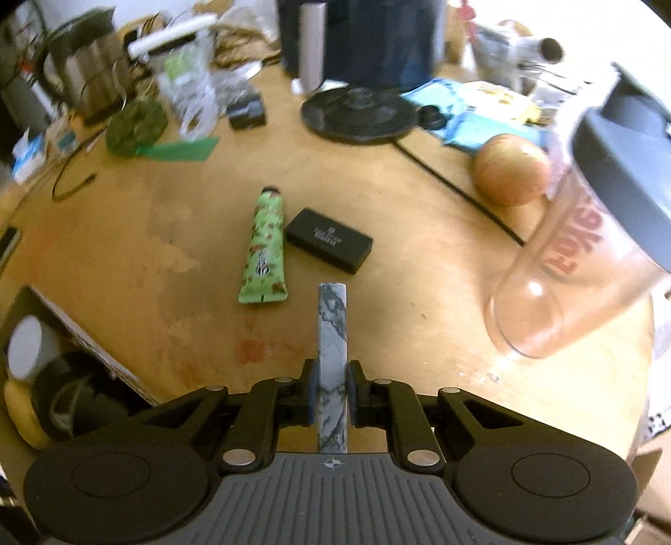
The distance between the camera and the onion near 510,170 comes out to 0.24 m.
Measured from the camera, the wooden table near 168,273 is 0.26 m away.
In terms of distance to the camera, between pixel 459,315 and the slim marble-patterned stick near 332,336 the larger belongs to pixel 459,315.
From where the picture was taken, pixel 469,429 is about 0.06 m away.
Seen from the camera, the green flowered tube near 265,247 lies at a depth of 0.25 m.
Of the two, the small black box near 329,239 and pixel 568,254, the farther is the small black box near 329,239.
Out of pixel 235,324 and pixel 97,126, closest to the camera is pixel 235,324.
